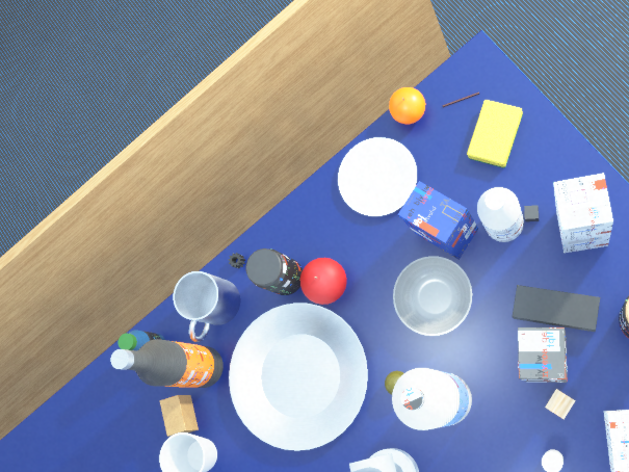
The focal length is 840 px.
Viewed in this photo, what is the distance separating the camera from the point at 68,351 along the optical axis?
2.078 meters

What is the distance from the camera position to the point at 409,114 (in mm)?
1476

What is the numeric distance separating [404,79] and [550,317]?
86.2cm

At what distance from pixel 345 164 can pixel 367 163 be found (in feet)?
0.131

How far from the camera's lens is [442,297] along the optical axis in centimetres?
144.4

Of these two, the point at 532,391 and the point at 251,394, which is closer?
the point at 532,391

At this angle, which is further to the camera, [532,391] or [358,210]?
[358,210]

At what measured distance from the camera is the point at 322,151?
81.17 inches

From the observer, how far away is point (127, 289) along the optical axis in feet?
6.577

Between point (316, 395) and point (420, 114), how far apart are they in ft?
1.742

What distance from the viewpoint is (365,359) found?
4.741 ft

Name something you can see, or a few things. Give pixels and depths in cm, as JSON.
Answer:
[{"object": "mug", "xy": [202, 299], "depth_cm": 157.8}, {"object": "cup", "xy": [186, 456], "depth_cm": 152.6}, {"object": "plate", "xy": [377, 177], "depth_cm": 152.0}]

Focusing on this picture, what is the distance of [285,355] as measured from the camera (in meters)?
1.509

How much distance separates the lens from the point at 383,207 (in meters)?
1.499

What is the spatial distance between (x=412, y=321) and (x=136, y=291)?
2.803ft

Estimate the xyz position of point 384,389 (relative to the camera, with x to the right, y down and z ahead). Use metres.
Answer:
(0.121, 0.266, 1.448)

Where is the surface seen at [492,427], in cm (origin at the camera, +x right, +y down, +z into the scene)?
(29.6, 32.0, 138.2)

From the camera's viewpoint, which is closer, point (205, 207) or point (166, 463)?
point (166, 463)
